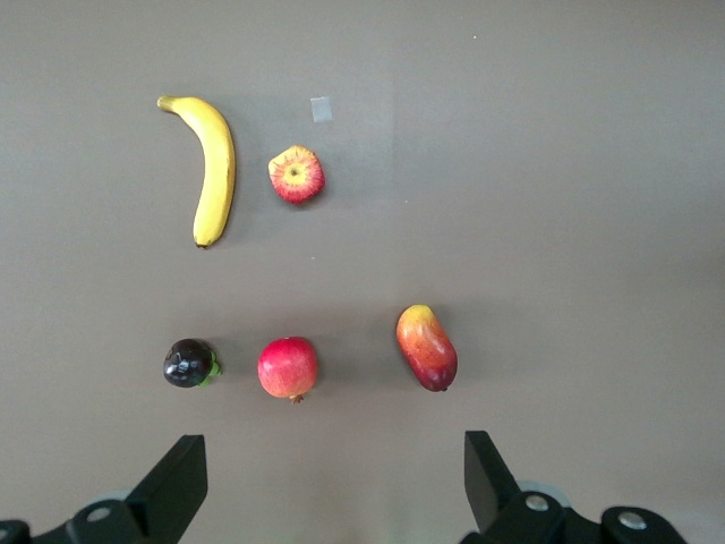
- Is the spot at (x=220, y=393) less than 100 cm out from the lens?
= Yep
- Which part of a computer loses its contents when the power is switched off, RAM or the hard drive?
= RAM
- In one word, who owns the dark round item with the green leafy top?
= Unknown
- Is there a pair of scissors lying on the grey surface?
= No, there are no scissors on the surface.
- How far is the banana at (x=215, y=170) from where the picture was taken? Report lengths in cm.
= 53.9
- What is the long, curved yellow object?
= It is a banana.
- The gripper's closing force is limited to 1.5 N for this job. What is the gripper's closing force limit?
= 1.5 N
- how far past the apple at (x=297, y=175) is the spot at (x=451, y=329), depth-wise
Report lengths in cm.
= 9.8
